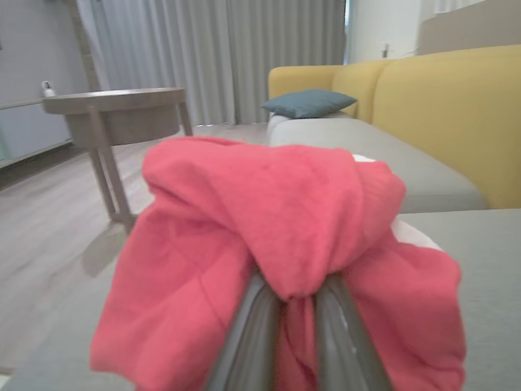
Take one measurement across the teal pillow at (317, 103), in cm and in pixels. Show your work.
Real size: about 62.4 cm
Opposite edges: (262, 105), (354, 102)
Size in pixels = sqrt((354 - 262)^2 + (105 - 102)^2) = 92 px
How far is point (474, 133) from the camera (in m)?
0.75
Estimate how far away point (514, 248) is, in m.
0.35
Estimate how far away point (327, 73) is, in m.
2.64
